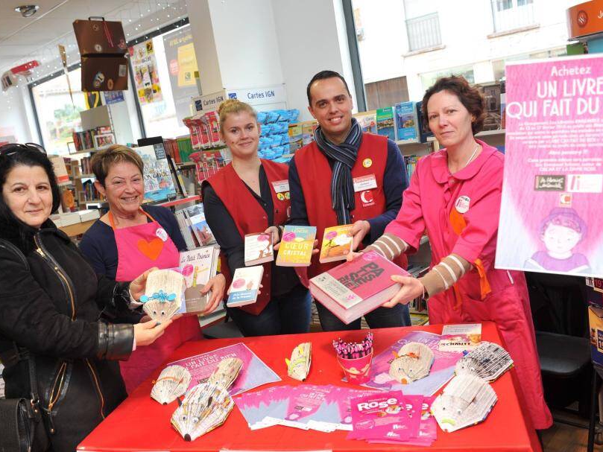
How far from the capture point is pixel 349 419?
1486 mm

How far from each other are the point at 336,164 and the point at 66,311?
1296 millimetres

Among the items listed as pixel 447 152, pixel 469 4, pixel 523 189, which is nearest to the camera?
pixel 523 189

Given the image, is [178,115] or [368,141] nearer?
[368,141]

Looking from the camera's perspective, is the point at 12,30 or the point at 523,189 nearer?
the point at 523,189

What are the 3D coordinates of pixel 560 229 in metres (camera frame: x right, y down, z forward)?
(0.70, 0.01, 1.44)

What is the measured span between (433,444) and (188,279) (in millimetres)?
1143

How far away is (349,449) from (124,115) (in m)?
10.2

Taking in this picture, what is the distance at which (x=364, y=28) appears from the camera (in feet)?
19.1

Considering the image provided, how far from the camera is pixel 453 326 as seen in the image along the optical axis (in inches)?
76.7

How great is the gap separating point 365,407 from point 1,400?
1.13 m

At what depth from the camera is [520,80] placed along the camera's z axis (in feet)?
4.87

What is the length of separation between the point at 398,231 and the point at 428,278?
364 millimetres

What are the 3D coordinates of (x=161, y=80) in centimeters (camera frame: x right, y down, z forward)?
(-250, -260, 954)

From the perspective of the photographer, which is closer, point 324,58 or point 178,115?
point 324,58

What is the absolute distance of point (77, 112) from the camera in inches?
515

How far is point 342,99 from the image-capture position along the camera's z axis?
2435mm

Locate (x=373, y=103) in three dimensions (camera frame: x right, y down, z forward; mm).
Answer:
(818, -1384, 6062)

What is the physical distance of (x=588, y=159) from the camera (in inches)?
54.6

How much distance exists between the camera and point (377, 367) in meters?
1.76

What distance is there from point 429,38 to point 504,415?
16.2 feet

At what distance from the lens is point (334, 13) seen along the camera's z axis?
220 inches

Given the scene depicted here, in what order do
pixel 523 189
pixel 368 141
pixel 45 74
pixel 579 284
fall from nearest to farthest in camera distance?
pixel 523 189
pixel 368 141
pixel 579 284
pixel 45 74
